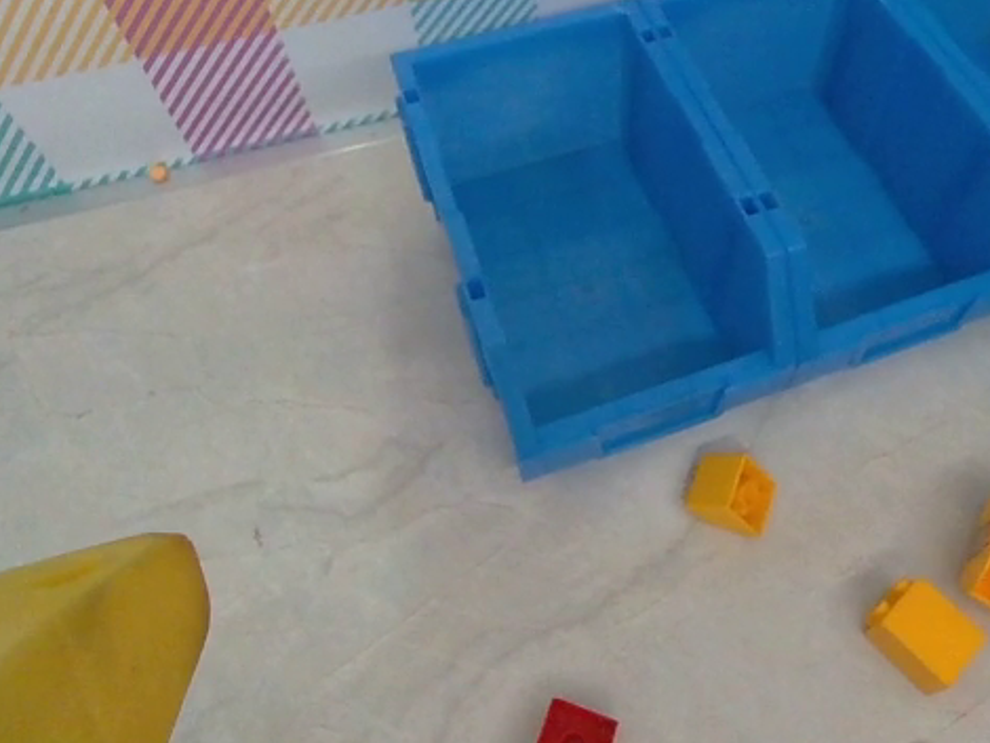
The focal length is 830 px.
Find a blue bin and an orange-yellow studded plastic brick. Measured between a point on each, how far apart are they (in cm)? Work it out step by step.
Blue bin: at (624, 295), depth ≈ 51.4 cm
Orange-yellow studded plastic brick: at (919, 630), depth ≈ 37.9 cm
Offset in the image plane ≈ 20.1 cm
Depth offset = 51.4 - 37.9 = 13.5 cm
Distance = √(offset in the image plane² + depth offset²) = √(20.1² + 13.5²) = 24.2 cm
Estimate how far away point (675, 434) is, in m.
0.467
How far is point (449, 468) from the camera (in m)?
0.456
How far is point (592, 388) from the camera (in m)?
0.480
